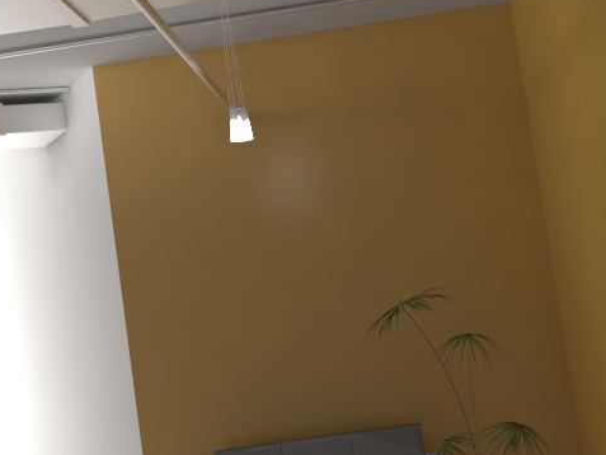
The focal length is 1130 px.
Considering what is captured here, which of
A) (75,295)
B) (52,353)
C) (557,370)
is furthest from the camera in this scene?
(52,353)

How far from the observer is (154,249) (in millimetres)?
10710

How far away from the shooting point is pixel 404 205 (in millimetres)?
10564

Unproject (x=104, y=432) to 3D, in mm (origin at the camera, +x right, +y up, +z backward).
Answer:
(-2049, -2120, -11704)

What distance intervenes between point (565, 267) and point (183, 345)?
3601 mm

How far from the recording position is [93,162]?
36.5ft

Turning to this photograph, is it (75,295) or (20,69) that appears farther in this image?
(75,295)

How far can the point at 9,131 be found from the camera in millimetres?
11582

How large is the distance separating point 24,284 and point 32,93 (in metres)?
3.47

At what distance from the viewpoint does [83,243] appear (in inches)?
462

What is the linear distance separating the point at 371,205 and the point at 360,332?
1194 mm

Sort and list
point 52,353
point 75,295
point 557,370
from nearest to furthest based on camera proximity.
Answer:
point 557,370 < point 75,295 < point 52,353

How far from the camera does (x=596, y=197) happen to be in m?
7.96

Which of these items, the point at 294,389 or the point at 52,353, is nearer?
the point at 294,389

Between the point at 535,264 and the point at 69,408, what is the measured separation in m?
5.70

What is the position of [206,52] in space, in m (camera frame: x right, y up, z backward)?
(-0.92, 1.67, -10.77)

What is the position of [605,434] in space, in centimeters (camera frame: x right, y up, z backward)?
(241, -165, -901)

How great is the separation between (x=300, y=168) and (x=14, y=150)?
501cm

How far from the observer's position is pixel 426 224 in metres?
10.5

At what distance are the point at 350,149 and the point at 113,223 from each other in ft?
7.73

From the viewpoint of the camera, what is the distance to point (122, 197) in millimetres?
10751

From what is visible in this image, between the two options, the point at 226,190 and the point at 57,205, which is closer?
the point at 226,190

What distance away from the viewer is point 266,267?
1063 centimetres
